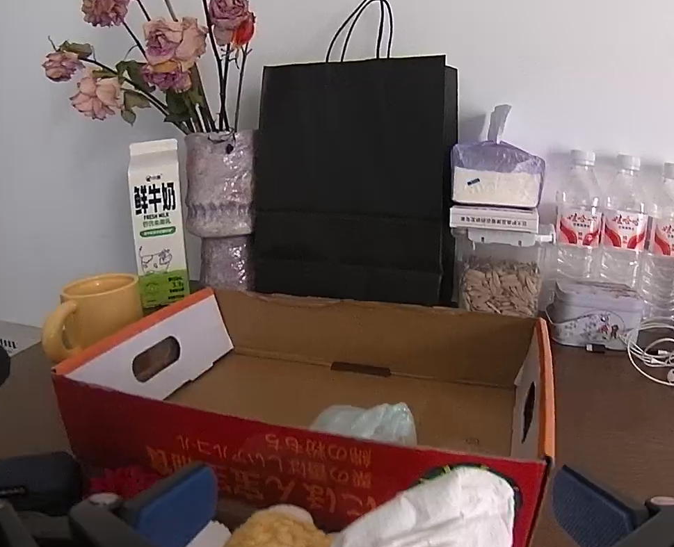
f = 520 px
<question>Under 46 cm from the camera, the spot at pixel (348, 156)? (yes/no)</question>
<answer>No.</answer>
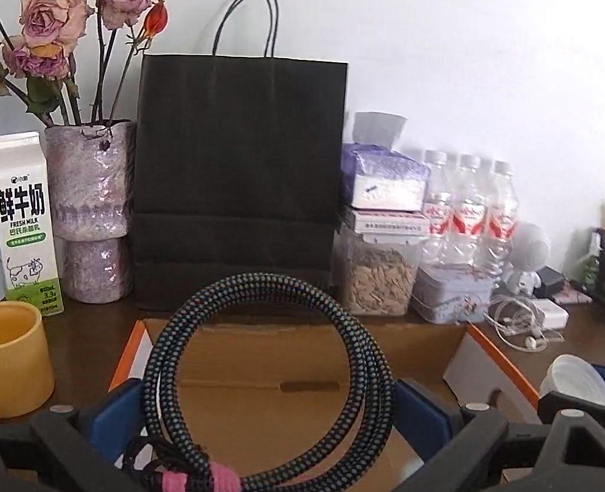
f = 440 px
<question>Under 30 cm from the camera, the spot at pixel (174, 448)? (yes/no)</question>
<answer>Yes.</answer>
